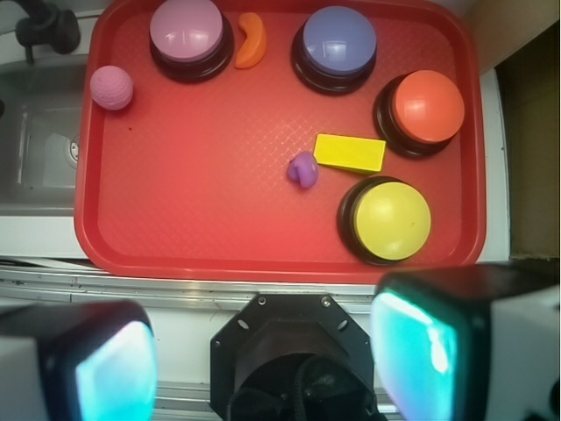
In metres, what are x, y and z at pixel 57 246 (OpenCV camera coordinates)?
(-0.216, 0.032, 0.287)

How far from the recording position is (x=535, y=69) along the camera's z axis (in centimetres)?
27.2

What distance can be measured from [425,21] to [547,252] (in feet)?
0.94

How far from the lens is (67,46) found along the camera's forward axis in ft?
0.96

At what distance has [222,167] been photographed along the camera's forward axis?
0.966ft

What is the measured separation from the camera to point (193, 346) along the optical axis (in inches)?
11.17

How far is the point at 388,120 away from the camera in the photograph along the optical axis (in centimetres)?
27.9

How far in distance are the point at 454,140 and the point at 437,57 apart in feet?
0.32

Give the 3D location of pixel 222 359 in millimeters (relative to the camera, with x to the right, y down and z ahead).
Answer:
(-39, 128, 254)

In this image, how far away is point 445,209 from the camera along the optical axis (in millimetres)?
298

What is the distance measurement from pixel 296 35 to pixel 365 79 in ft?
0.28

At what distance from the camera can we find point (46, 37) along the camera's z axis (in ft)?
0.91

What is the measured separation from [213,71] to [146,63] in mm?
76

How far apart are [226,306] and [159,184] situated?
0.458 ft

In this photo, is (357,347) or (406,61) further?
(406,61)

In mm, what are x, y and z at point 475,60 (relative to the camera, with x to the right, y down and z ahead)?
(230, -170, 294)

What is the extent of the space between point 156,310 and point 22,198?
188mm

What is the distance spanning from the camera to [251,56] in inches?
11.56

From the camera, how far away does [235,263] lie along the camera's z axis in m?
0.29
